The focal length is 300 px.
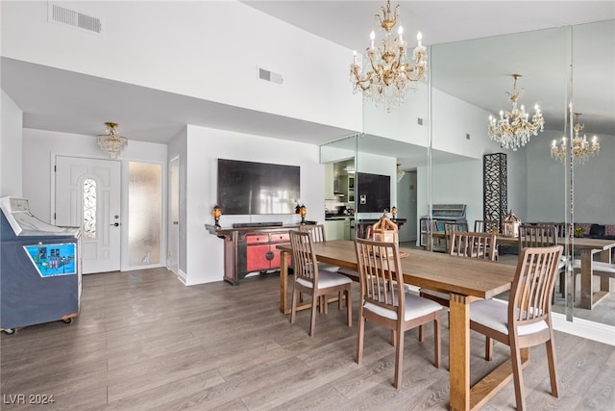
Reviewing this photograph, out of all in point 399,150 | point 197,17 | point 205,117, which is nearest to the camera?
point 197,17

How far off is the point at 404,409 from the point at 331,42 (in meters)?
4.63

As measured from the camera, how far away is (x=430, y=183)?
4.35 m

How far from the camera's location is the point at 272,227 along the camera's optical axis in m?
4.96

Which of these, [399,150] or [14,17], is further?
[399,150]

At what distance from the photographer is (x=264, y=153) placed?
540 cm

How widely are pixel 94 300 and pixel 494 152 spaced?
546 cm

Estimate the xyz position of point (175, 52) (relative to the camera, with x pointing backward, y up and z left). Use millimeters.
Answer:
(-3211, 1662, 1438)

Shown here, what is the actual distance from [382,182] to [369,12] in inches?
104

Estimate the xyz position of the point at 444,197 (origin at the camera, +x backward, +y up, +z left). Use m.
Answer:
(-4.21, 0.11, -1.96)

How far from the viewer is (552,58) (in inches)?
126

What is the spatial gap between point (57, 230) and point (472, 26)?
5.39 m

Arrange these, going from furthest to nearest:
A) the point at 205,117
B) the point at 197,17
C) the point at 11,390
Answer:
the point at 205,117 > the point at 197,17 > the point at 11,390

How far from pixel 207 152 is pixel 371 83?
9.57 feet

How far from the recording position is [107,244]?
17.5 ft

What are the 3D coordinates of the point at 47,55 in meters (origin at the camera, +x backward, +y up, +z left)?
(-2.58, 1.31, 2.27)

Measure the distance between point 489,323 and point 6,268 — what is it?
4.13 m

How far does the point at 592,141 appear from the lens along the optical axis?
296 centimetres

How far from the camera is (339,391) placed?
196 centimetres

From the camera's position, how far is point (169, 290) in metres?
4.30

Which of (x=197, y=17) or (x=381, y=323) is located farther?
(x=197, y=17)

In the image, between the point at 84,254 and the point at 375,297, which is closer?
the point at 375,297

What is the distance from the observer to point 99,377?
2.14 meters
